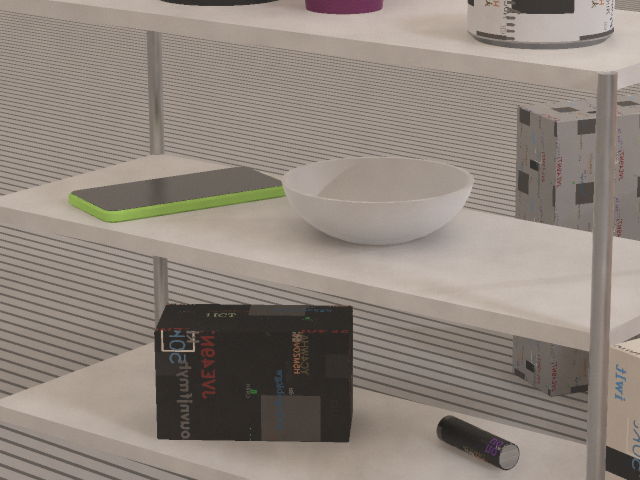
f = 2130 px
Could you tell me how far apart point (354,356) and the box at pixel (254,372) really are? No need to be exact. Don't use digits. Answer: twenty-three centimetres
Are the camera and the phone at pixel (176,194) separated by more than 220 centimetres? Reply YES or NO. Answer: NO
Checking: how far is the battery at pixel (478,442) from my camera right now? No need to be exact. Don't use digits. Answer: one hundred thirty-nine centimetres
The bowl at pixel (377,187) to the battery at pixel (478,442), how far? No need to be exact. Don't use digits. Answer: eighteen centimetres
which is nearer, point (499,51) or the bowl at pixel (377,187) Answer: point (499,51)
